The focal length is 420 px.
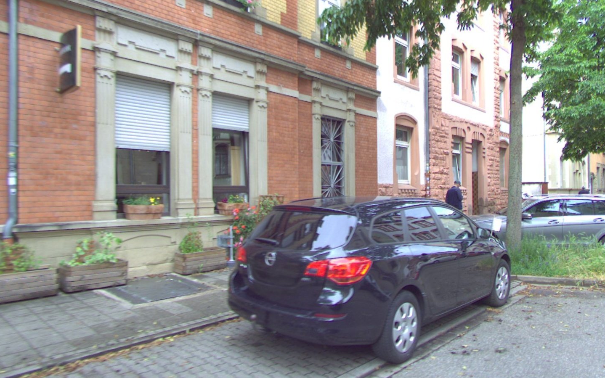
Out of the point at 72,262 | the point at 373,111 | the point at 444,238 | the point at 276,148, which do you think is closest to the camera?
the point at 444,238

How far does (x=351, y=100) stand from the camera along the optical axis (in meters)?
11.8

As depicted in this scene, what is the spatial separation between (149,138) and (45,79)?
1889mm

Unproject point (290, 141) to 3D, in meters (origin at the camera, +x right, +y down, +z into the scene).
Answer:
(-0.29, -1.08, 9.81)

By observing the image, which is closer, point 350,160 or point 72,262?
point 72,262

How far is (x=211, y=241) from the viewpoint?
8.17m

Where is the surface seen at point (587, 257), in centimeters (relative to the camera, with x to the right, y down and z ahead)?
(542, 125, 807)

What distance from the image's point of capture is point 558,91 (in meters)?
20.0

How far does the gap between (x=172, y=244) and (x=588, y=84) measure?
57.1 feet

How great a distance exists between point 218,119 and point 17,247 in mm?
4216

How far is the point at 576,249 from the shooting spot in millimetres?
8458

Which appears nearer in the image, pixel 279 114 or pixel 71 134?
pixel 71 134

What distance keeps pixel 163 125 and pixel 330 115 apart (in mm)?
4864

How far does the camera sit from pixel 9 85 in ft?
19.3

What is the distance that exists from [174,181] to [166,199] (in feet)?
1.82

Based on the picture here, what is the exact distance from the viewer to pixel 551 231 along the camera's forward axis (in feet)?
31.6

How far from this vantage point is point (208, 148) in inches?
393

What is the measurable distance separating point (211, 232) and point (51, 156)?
308 centimetres

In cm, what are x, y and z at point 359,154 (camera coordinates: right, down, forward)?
(163, -96, 1204)

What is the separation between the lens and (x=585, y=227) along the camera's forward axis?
31.2 ft

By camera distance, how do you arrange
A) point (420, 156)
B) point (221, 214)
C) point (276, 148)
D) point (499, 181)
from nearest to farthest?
point (221, 214) → point (276, 148) → point (420, 156) → point (499, 181)

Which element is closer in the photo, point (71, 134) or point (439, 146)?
point (71, 134)

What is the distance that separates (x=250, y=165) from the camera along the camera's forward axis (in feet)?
30.0
